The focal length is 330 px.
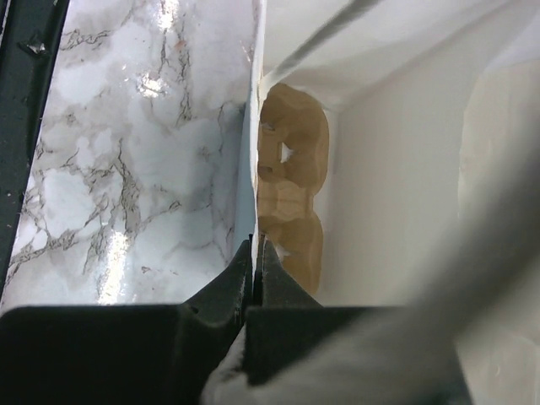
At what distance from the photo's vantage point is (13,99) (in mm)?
257

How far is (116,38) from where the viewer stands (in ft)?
0.941

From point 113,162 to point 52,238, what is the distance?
0.272 feet

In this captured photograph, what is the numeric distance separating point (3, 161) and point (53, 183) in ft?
0.121

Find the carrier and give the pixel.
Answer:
(290,169)

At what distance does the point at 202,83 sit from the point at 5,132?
17.1 centimetres

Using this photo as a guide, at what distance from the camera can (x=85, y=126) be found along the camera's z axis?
0.932 feet

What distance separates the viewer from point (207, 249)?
36.0 centimetres

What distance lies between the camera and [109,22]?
28.2 centimetres

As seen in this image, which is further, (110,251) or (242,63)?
(242,63)

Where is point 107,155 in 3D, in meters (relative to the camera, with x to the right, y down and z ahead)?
(-0.148, -0.044, 0.296)

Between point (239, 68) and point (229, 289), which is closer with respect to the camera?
point (229, 289)

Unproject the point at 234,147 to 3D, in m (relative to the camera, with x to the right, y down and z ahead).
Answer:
(-0.041, -0.062, 0.361)

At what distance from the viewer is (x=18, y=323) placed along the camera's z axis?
0.109 ft

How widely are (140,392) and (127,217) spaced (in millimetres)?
310

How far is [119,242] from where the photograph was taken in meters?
0.312

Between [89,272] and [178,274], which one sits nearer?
[89,272]

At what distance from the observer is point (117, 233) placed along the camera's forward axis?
310 millimetres
